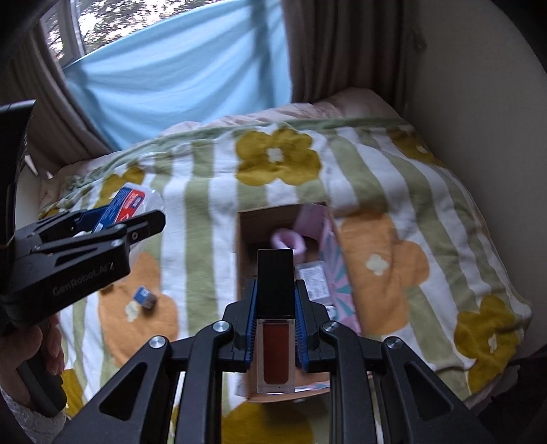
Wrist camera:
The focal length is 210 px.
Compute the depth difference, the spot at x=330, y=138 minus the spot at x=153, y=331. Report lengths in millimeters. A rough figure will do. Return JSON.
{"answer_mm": 205}
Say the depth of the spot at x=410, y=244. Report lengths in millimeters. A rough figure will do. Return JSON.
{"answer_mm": 414}
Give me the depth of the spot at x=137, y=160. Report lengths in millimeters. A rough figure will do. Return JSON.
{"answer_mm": 608}
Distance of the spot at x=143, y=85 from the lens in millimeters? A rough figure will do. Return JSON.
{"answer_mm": 677}
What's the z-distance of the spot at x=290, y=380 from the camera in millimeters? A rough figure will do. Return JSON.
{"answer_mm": 93}
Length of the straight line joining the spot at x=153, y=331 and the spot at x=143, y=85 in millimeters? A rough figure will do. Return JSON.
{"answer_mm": 1046}
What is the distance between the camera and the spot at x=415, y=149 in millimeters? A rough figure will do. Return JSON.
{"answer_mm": 591}
